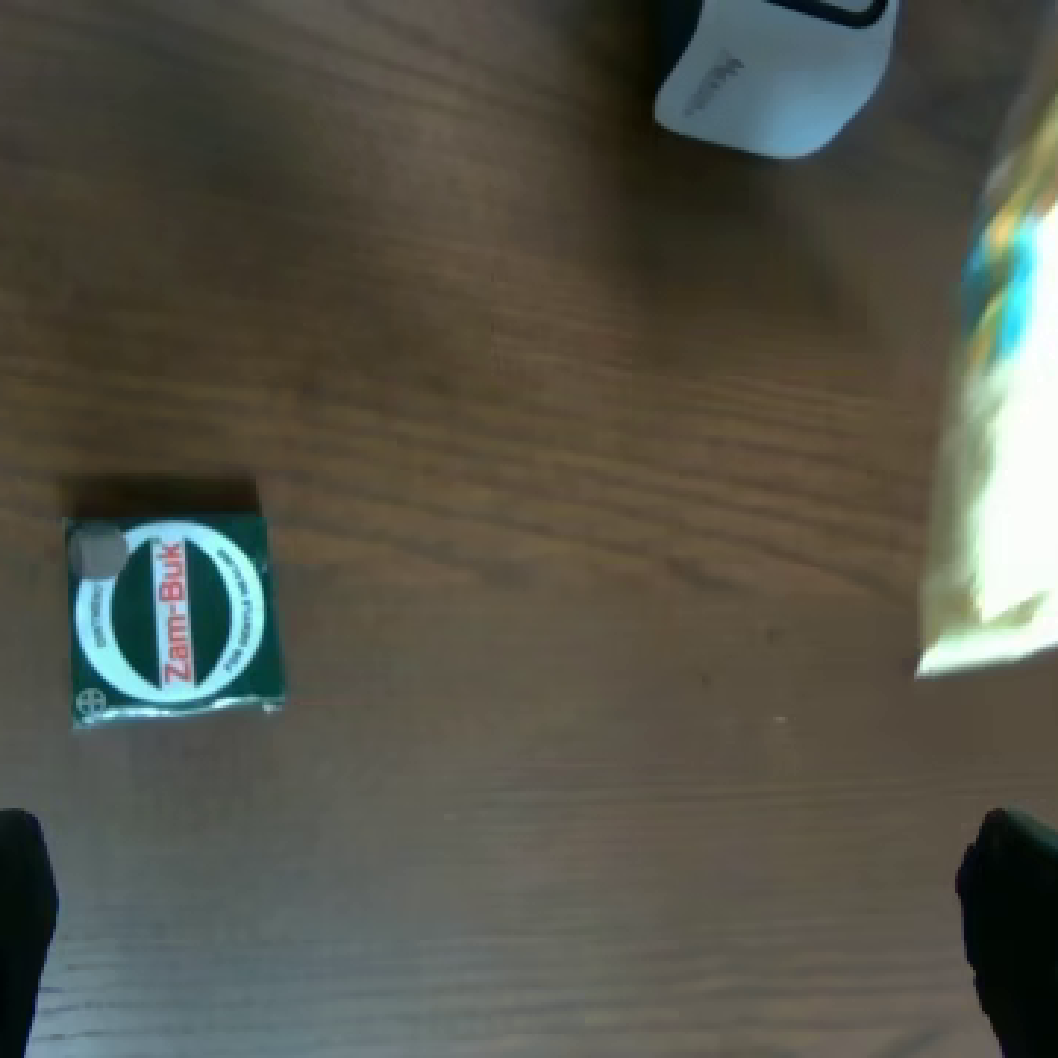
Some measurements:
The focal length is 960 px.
Query: Not the length, the width: how wide is the small green box? Tell me briefly.
Result: roughly 6.0 centimetres
